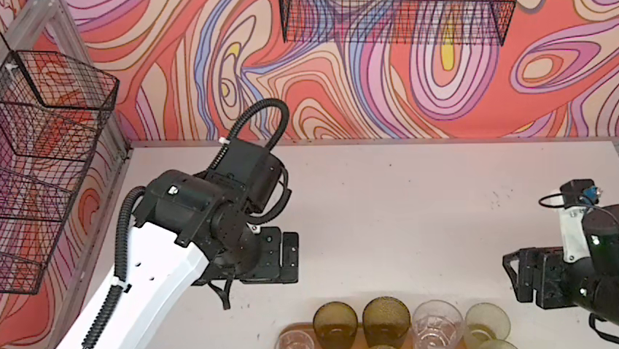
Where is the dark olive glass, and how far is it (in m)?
(385, 320), 0.907 m
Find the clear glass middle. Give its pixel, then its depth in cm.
(434, 320), 90.5 cm
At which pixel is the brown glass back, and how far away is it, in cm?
(337, 326), 90.3 cm
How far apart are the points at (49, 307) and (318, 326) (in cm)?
51.5
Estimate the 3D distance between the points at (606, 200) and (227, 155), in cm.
88.3
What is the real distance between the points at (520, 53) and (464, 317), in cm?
56.9
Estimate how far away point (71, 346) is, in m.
0.430
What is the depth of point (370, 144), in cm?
126.5
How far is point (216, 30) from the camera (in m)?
1.050
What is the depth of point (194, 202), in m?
0.479
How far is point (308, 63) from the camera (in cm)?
111.0
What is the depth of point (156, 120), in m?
1.222
